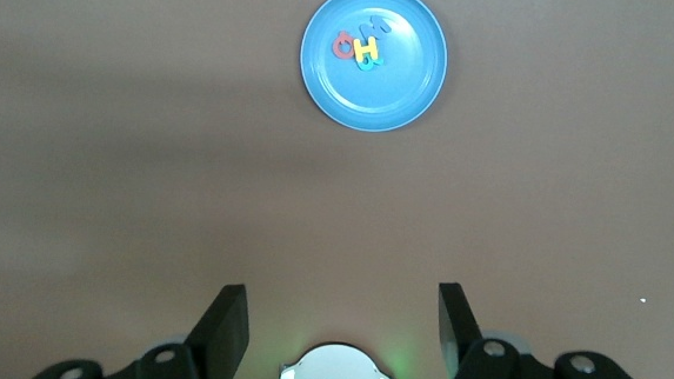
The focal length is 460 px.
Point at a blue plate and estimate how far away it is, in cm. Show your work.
Position in the image: (374, 44)
Endpoints: (301, 58), (446, 58)
Span in pixels = 446 - 301 = 145 px
Actual span ≈ 19.5 cm
Distance = focal length · actual span / span in pixels = 460 · 19.5 / 145 = 61.9 cm
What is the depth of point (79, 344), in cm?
75.8
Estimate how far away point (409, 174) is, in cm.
67.6
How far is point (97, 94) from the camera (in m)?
0.654
